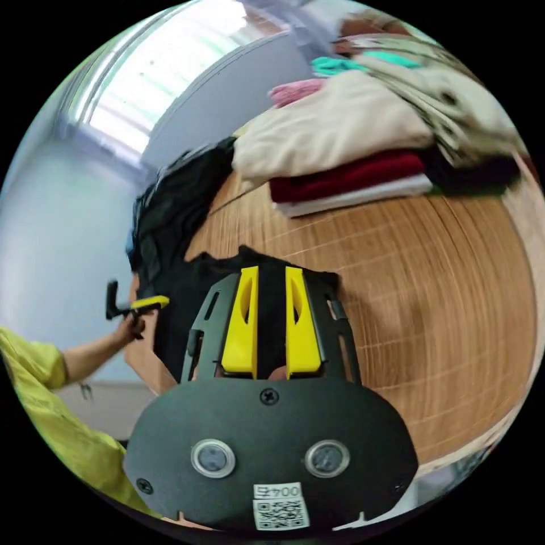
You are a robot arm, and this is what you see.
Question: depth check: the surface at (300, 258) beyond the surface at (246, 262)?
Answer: No

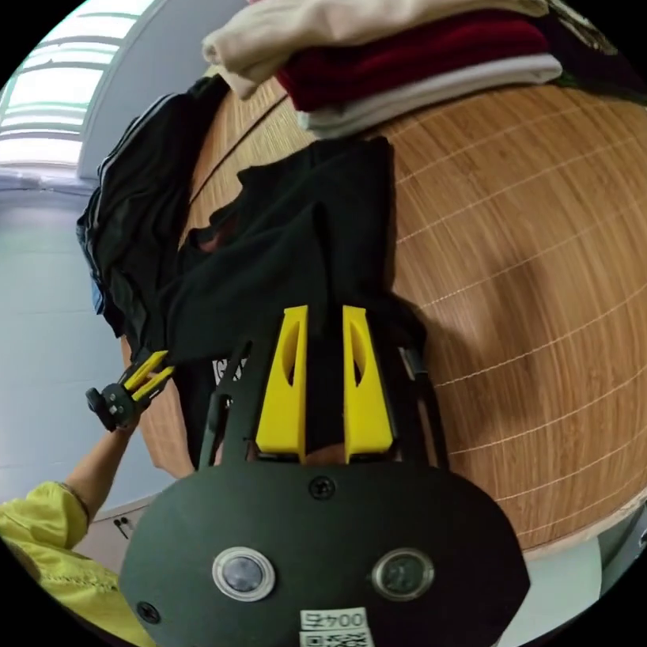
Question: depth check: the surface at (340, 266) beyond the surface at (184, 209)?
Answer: No

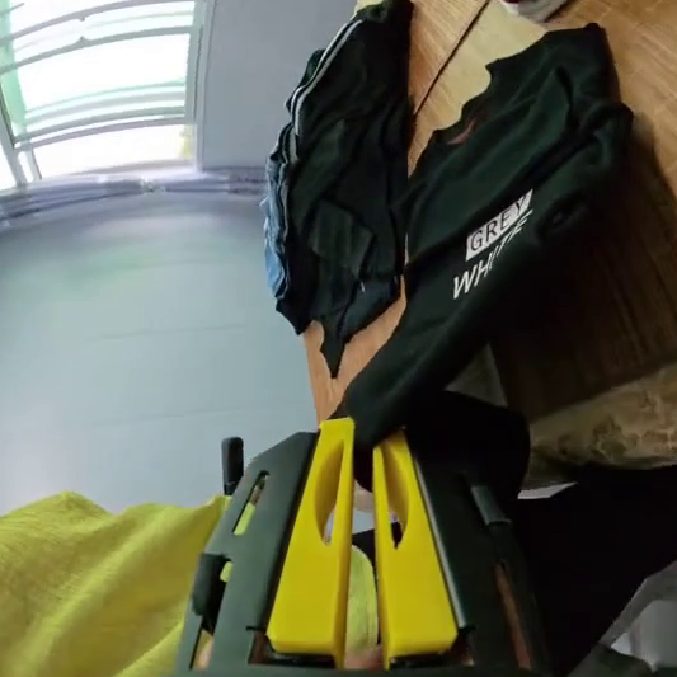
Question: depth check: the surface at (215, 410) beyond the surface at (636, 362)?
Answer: Yes

